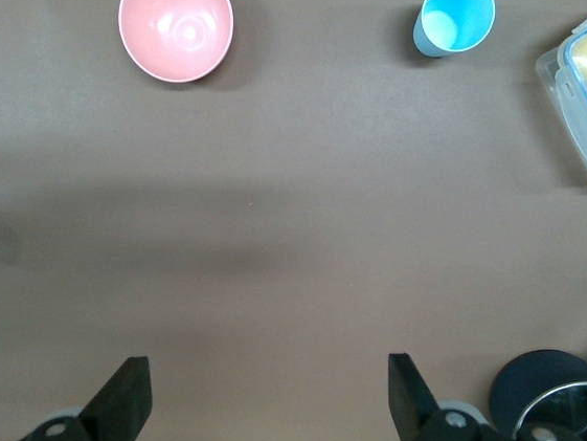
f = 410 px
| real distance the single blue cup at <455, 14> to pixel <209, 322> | 516 mm |
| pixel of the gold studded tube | no gold studded tube visible |
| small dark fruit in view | false |
